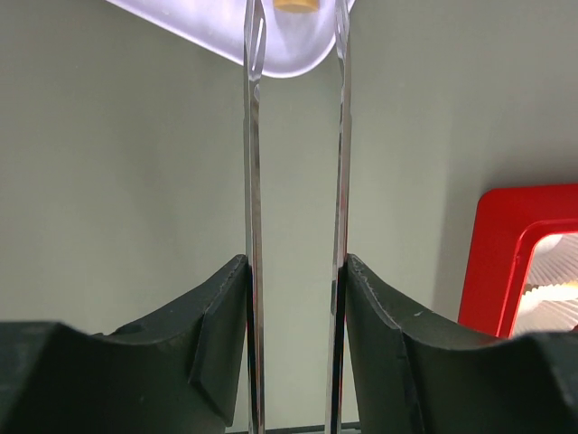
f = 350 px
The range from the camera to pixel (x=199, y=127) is 23.7 cm.
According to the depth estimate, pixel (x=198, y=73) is 22.2 cm from the camera.
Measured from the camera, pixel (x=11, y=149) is 24.3 cm away.
